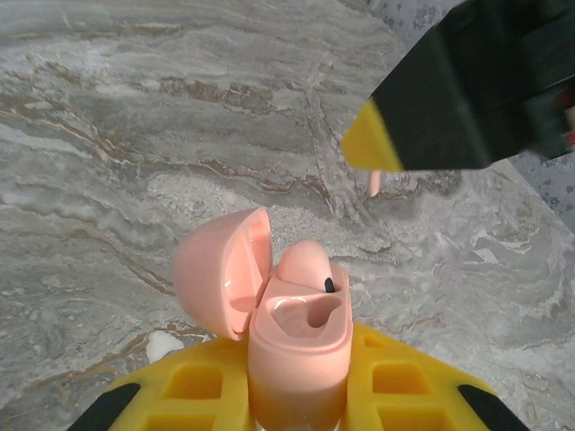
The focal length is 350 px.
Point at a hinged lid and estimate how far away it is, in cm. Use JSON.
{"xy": [222, 260], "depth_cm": 6.3}
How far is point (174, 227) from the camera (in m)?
0.261
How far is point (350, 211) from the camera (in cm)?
35.0
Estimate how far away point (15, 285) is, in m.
0.200
